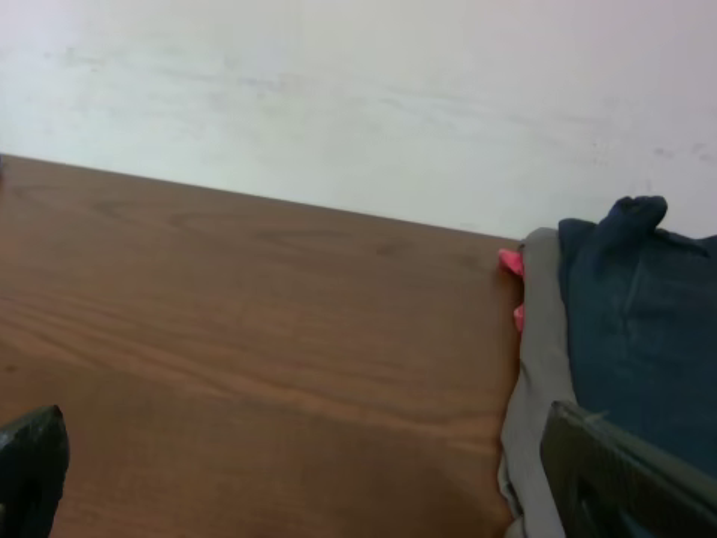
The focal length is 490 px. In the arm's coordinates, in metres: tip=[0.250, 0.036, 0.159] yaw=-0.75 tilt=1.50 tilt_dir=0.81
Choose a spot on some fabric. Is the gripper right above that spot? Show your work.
Fabric: at (541, 387)
Going straight down, the gripper lands: below the picture
Error right in the picture ≈ 0.171 m
Error up in the picture ≈ 0.180 m
Picture right, in the arm's axes = (cos(yaw), sin(yaw)) = (cos(-0.75), sin(-0.75)) = (0.732, -0.682)
Picture up, in the arm's axes = (-sin(yaw), cos(yaw)) = (0.682, 0.732)
Move = error right × picture right + error up × picture up = 0.171 × (0.732, -0.682) + 0.180 × (0.682, 0.732) = (0.248, 0.015) m
New position = tip + move = (0.250, 0.036) + (0.248, 0.015) = (0.498, 0.051) m
Length of the move = √(0.248² + 0.015²) = 0.248 m
Lined up (within 0.02 m)? 0.248 ≥ 0.02, so no
